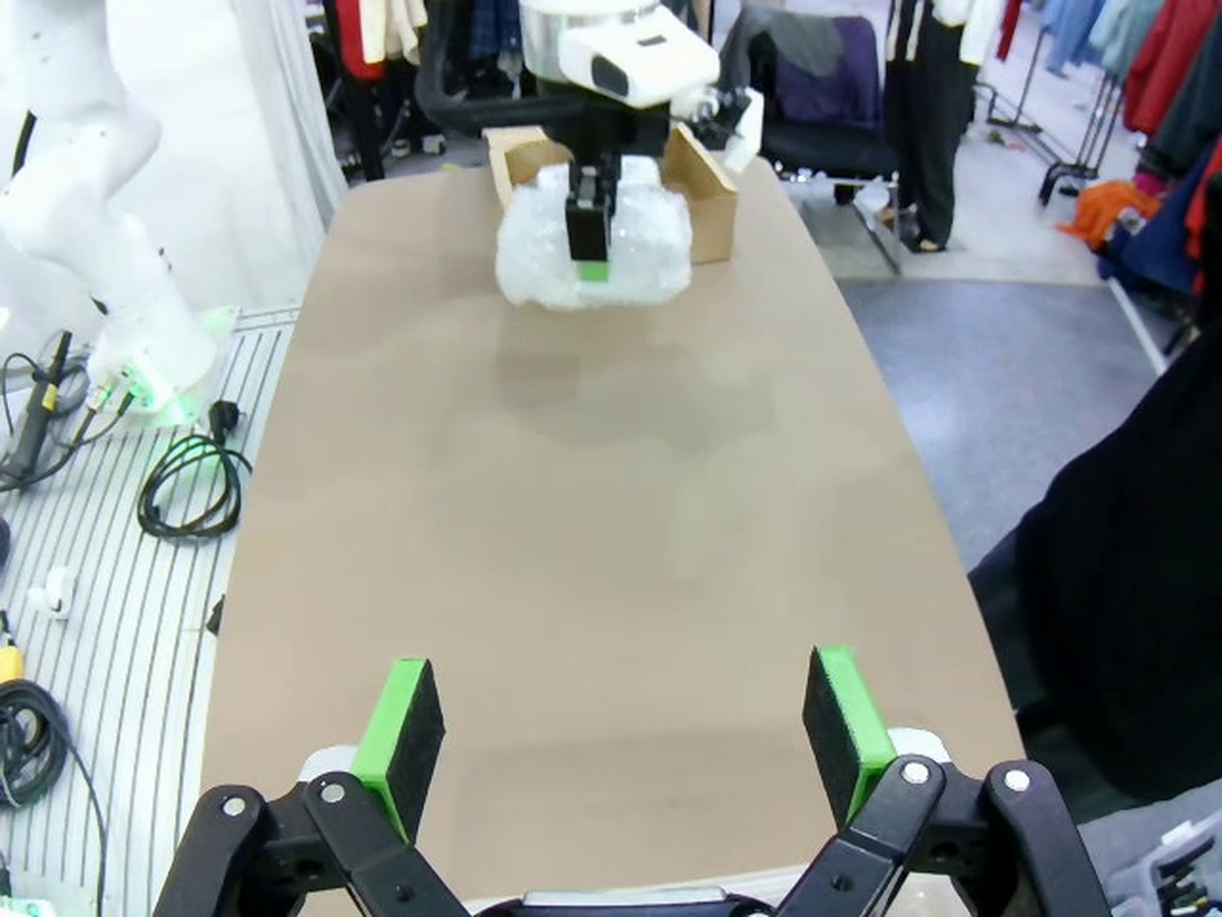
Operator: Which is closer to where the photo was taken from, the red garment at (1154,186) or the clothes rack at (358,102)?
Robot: the clothes rack
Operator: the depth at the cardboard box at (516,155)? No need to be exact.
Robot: 77 centimeters
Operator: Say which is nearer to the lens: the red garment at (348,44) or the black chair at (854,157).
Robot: the red garment
